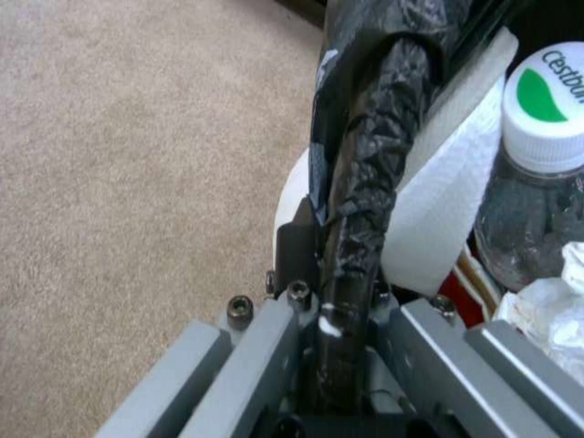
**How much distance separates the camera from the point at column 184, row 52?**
roughly 0.730 meters

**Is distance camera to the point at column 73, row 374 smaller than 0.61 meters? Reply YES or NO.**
YES

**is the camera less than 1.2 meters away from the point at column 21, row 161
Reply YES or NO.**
YES

